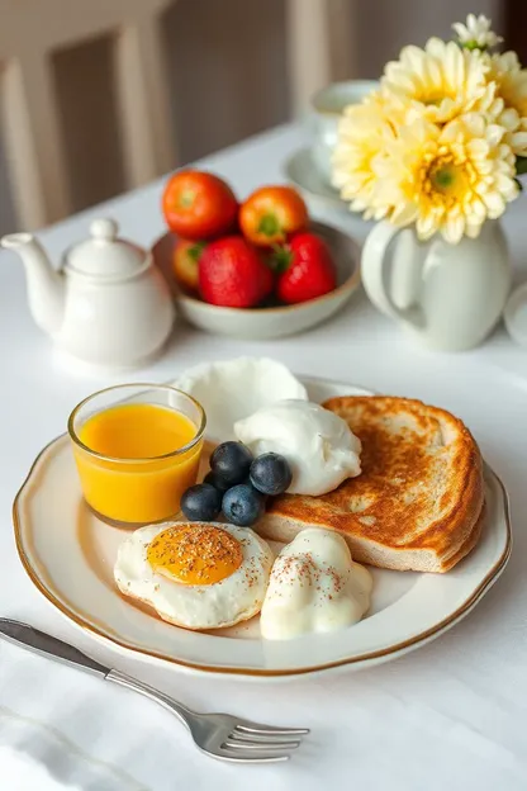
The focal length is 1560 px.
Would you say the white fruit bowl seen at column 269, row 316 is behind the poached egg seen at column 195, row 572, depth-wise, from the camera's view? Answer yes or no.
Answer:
yes
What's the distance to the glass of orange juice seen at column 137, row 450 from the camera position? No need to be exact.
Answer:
0.82 m
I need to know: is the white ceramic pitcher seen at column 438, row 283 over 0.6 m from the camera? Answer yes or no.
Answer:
yes
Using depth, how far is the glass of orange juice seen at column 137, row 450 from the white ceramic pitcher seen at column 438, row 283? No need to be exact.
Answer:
0.23 m
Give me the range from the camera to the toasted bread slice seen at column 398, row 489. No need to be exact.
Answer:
0.80 m
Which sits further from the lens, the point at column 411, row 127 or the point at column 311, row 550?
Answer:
the point at column 411, row 127
